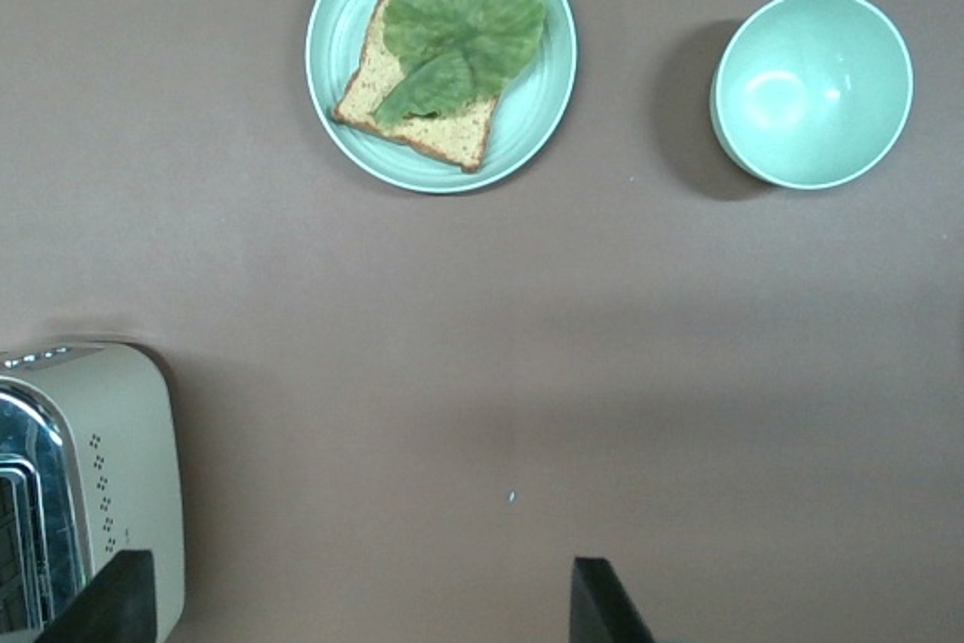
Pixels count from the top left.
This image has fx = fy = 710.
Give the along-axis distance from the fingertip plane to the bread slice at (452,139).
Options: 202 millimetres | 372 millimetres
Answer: 372 millimetres
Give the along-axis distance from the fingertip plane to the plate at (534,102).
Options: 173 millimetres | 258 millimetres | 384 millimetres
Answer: 384 millimetres
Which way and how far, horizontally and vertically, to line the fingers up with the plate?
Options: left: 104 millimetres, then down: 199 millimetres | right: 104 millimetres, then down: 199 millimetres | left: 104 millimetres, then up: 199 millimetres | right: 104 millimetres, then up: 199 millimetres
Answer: right: 104 millimetres, then up: 199 millimetres
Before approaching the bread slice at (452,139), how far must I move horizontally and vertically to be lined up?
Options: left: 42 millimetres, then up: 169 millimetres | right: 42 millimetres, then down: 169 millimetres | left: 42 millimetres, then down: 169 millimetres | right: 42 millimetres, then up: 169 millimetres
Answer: right: 42 millimetres, then up: 169 millimetres
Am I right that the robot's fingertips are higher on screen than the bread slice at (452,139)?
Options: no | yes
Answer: no
